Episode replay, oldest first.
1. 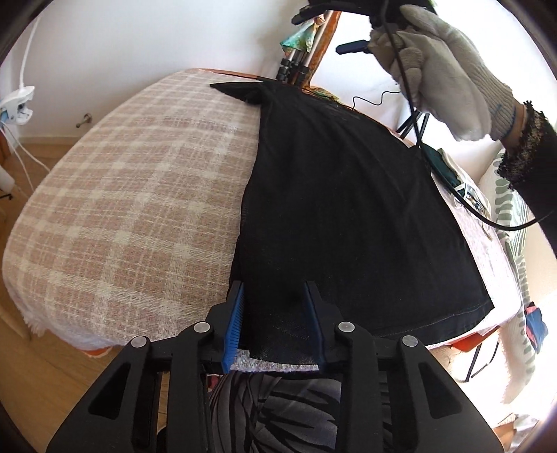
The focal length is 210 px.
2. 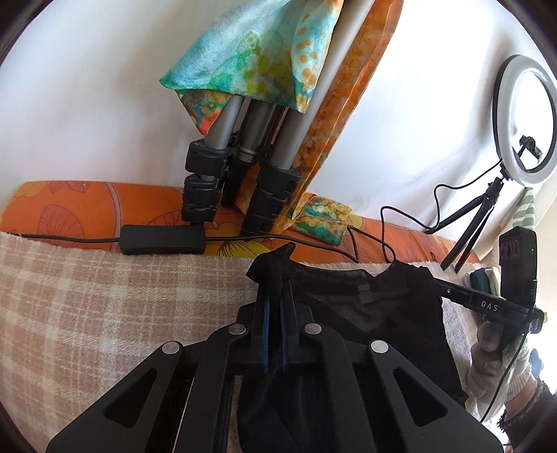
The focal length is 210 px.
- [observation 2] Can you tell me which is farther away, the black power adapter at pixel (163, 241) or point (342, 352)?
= black power adapter at pixel (163, 241)
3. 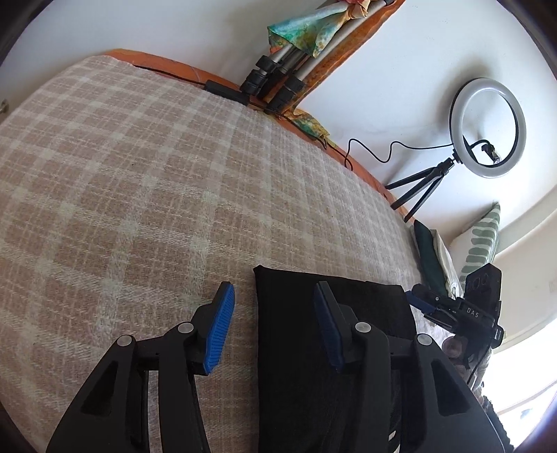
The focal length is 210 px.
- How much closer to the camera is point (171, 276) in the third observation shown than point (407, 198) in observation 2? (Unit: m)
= 0.168
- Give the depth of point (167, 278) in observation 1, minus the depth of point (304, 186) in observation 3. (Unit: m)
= -0.118
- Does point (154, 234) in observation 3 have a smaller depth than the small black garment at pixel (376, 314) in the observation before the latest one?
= Yes
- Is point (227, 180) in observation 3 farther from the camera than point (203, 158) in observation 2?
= Yes
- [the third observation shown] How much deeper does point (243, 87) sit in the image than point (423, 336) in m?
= 0.190
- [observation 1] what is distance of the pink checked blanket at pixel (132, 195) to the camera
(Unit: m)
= 0.145
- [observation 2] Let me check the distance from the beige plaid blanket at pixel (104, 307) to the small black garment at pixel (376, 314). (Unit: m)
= 0.214
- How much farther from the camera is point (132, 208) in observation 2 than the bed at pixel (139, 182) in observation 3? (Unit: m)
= 0.039
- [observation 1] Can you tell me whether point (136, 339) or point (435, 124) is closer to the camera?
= point (136, 339)
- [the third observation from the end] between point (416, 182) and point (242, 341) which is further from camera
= point (416, 182)
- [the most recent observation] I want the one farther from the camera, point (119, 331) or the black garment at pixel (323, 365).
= black garment at pixel (323, 365)
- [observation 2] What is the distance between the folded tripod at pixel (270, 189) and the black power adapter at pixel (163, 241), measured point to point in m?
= 0.086
